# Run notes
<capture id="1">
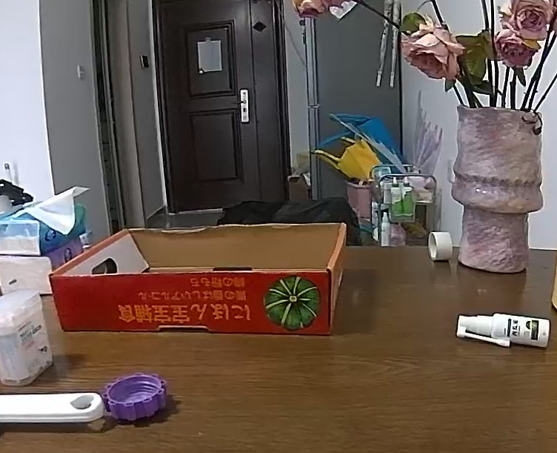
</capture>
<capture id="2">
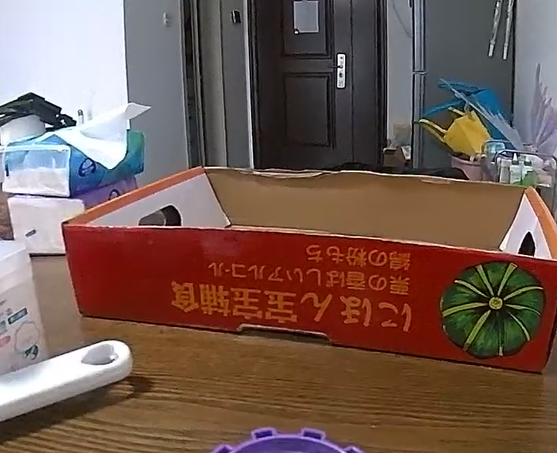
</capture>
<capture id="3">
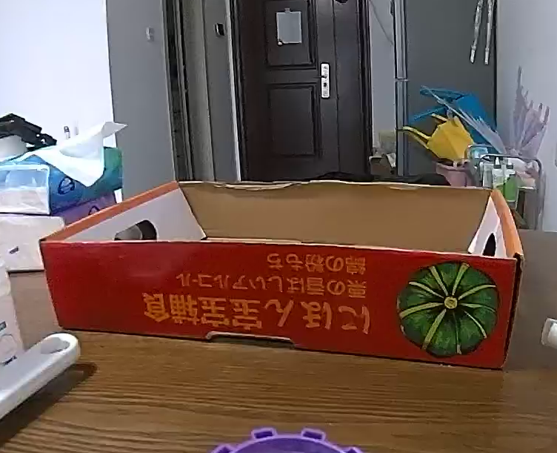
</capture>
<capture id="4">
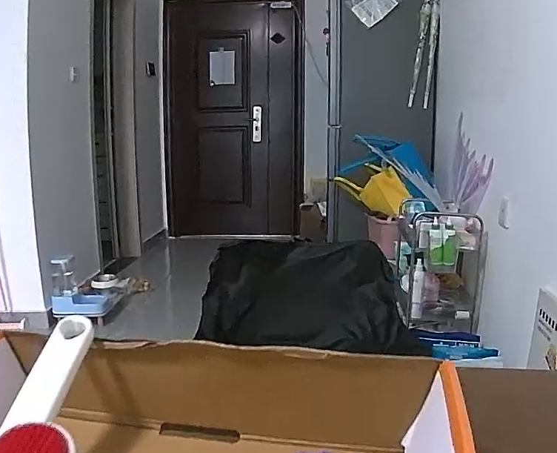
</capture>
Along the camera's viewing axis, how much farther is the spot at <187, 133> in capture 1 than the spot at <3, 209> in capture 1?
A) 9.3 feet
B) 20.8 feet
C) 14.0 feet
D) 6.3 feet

C

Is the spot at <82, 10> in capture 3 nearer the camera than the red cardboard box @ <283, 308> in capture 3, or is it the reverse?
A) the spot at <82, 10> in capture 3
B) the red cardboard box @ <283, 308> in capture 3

B

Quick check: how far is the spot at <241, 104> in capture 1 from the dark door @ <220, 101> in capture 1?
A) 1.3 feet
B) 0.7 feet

B

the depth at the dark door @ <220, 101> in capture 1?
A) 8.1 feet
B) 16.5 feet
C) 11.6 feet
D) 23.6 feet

B

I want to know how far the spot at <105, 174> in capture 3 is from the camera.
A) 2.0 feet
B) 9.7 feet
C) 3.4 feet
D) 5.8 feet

A

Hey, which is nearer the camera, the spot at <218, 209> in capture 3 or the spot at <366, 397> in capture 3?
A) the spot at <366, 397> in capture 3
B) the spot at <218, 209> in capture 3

A

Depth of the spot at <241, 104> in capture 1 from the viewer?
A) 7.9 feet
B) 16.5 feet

B

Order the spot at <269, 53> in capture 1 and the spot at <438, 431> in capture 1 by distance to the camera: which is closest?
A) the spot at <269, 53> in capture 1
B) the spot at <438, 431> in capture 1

B

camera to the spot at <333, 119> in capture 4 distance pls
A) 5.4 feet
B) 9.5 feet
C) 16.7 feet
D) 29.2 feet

B

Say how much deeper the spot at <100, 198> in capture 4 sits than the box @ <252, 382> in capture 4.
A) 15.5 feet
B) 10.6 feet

B

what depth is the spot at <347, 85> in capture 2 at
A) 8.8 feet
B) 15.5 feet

B

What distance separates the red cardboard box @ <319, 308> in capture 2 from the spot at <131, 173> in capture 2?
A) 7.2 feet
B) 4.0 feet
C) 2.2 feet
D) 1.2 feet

D

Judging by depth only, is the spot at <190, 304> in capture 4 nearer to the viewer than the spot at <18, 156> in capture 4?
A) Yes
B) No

B

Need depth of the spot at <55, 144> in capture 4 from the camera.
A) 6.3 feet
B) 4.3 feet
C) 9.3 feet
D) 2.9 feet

C

